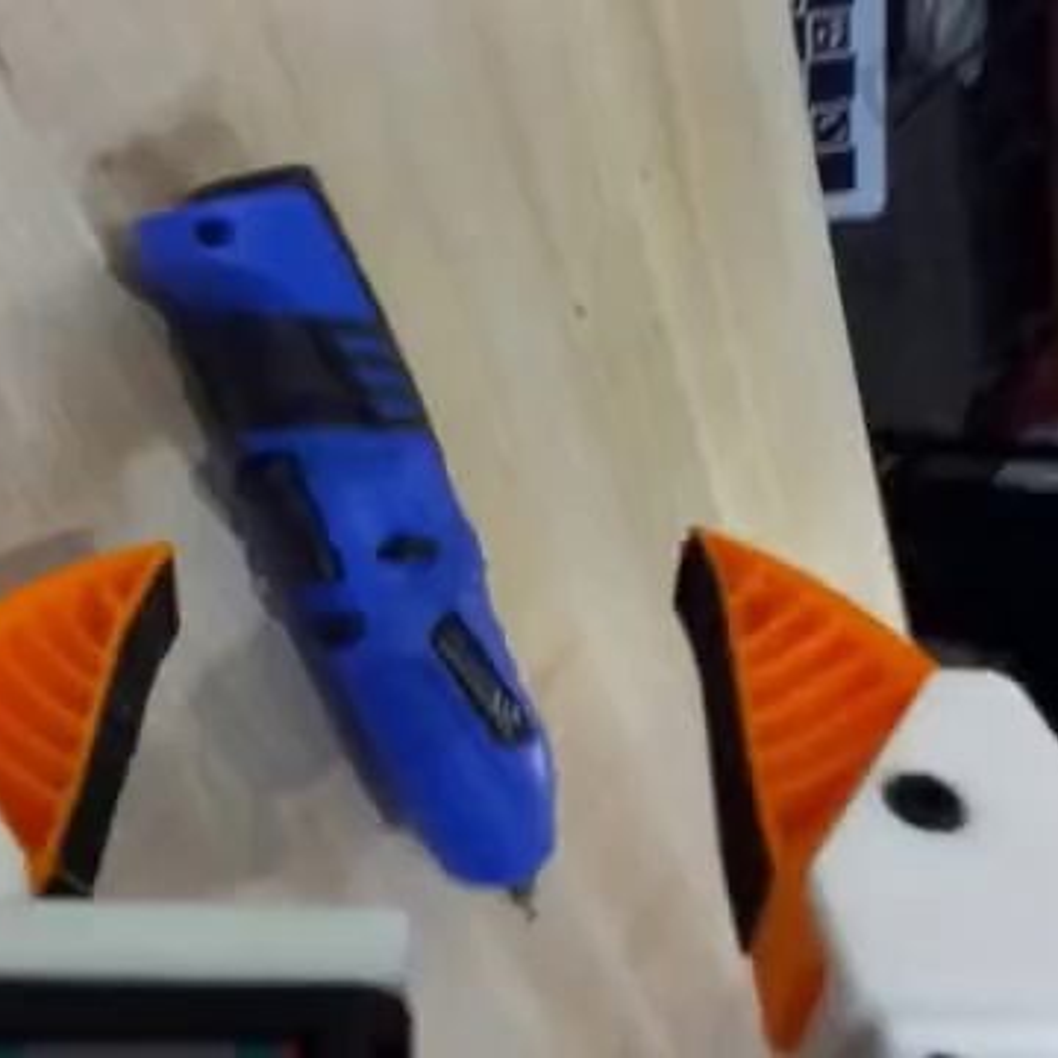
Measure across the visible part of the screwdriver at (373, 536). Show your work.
Physical size ≈ 5.1 cm
Edges: (260, 583), (456, 503)
Size in the image = √((456 − 260)² + (583 − 503)²) = 212 px
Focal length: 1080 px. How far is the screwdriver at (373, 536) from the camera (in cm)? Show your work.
Distance from the camera = focal length × physical size ÷ size in the image = 1080 × 5.1 ÷ 212 = 26.0 cm
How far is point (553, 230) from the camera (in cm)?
33.5
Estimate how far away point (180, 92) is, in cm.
23.4
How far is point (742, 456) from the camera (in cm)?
44.0
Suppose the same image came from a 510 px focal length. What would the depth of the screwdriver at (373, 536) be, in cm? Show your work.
Distance from the camera = focal length × physical size ÷ size in the image = 510 × 5.1 ÷ 212 = 12.3 cm
